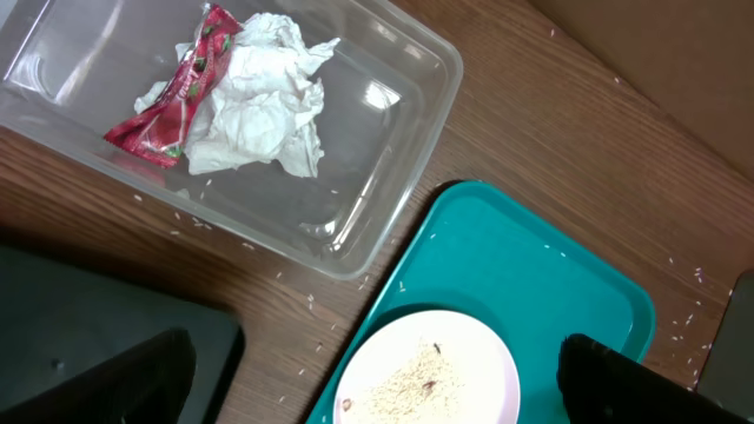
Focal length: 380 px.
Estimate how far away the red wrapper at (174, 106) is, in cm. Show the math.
Real span ≈ 12.9 cm
Opposite edges: (135, 155), (240, 26)
Span in pixels = √((240 - 135)² + (155 - 26)²) = 166 px
Depth = focal length · real span / span in pixels = 380 · 12.9 / 166 = 29.5 cm
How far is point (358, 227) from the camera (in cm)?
36.2
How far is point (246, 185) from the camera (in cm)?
33.8
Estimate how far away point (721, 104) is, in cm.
39.2
